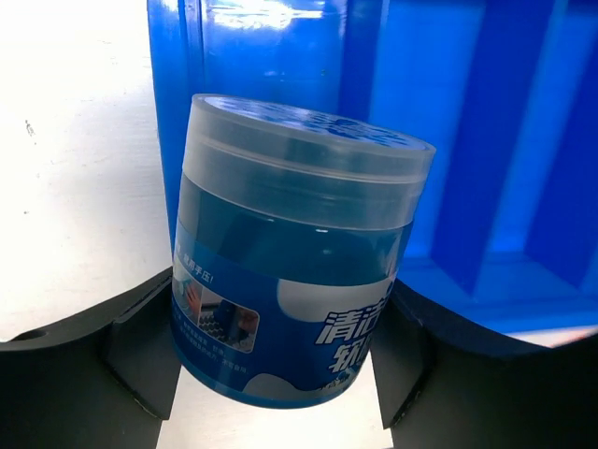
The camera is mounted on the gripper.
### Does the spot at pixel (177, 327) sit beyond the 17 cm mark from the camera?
no

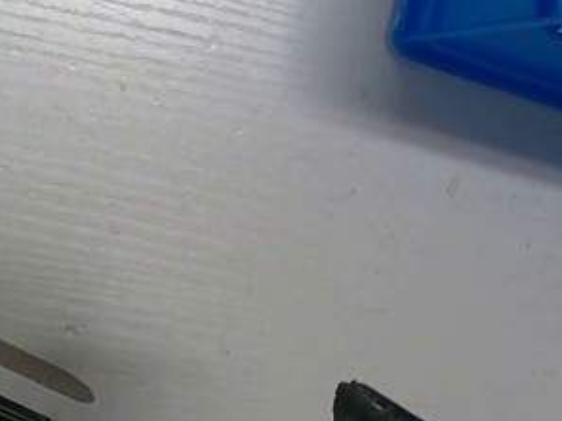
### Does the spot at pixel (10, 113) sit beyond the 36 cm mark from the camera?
no

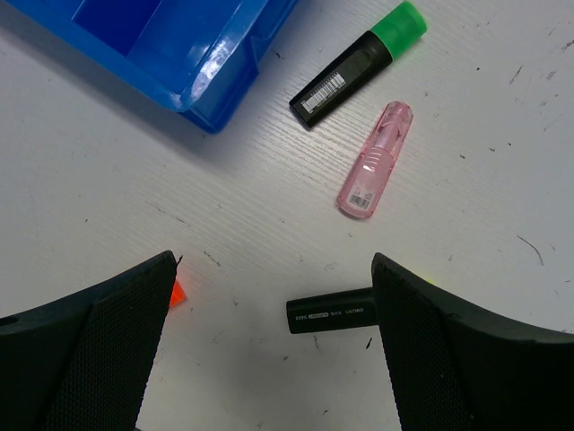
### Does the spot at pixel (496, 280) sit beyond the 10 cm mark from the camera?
yes

